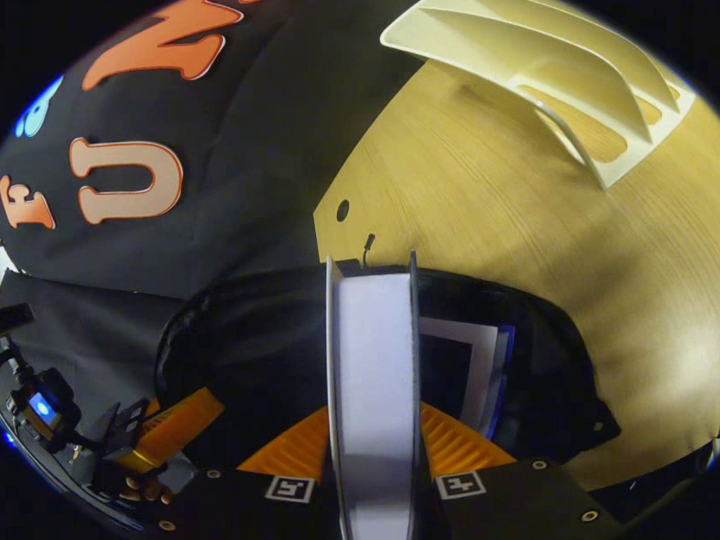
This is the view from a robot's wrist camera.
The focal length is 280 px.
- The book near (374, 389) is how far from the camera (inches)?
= 4.4
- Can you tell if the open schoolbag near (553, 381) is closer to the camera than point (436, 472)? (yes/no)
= No.
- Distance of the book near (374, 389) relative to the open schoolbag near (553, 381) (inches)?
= 6.3
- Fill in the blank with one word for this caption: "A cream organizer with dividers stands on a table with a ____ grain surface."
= Wood
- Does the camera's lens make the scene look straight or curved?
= The wide-angle lens makes the scene look curved, with dark corners around the view.
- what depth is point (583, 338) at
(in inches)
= 6.7
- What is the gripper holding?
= A thick book-like object with white page edges
